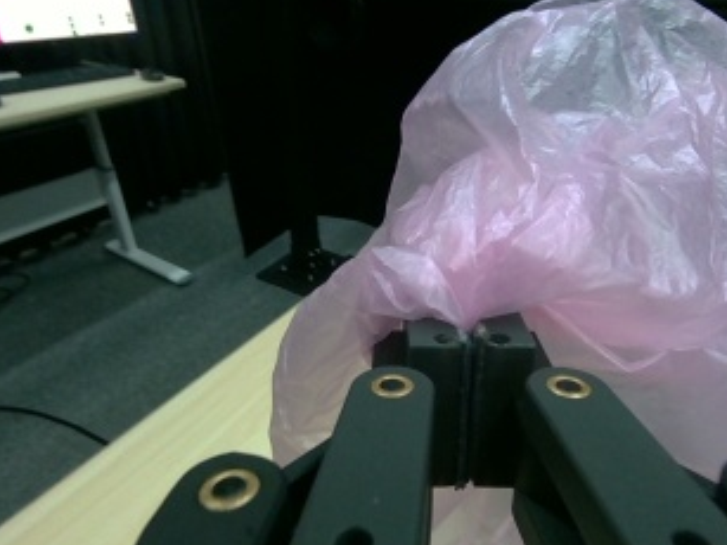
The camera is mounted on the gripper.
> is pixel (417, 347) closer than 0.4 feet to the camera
yes
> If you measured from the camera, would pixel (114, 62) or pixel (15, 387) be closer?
I'd say pixel (15, 387).
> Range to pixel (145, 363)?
Approximately 5.6 feet.
